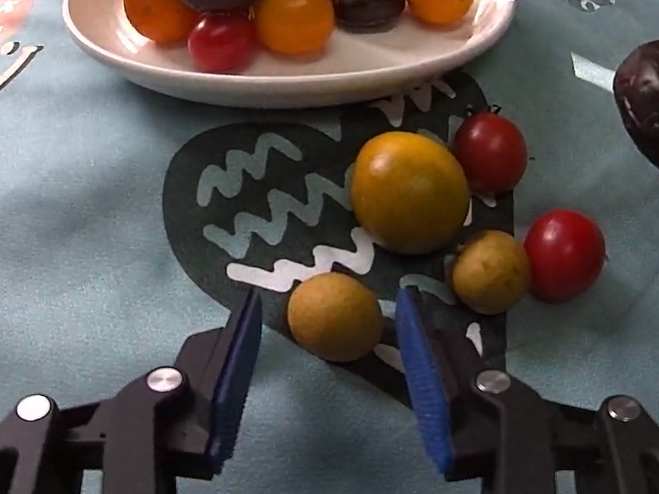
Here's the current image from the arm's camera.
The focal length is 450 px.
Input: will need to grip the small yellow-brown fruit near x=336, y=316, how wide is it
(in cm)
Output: 2.6 centimeters
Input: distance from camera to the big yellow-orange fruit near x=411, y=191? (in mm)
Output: 134 millimeters
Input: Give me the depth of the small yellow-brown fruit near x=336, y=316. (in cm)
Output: 11.7 centimeters
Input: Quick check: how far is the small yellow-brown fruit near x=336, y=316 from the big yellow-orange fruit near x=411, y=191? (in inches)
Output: 1.7 inches
